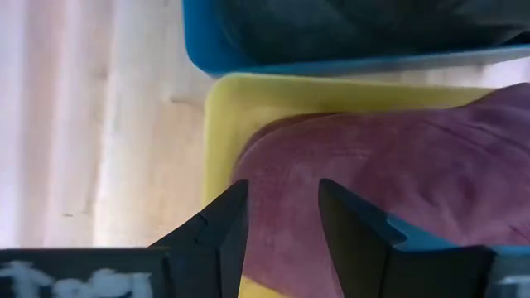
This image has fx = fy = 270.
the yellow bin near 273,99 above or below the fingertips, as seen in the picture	Above.
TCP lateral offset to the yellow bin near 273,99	0.4 centimeters left.
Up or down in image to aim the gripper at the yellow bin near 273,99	Up.
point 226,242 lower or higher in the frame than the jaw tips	Lower.
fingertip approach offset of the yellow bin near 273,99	10.5 centimeters.
